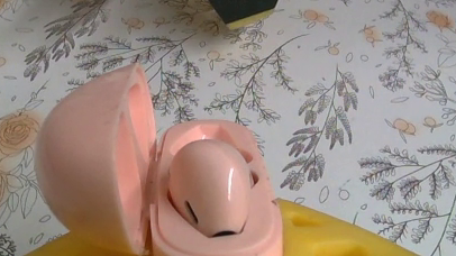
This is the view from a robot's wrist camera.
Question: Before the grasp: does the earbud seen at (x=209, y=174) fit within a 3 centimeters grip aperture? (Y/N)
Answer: Y

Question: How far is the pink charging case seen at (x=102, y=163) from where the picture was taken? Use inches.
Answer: 2.2 inches

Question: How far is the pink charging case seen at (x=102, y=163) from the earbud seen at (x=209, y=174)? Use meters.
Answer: 0.016 meters

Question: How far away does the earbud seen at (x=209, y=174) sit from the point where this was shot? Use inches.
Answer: 2.5 inches

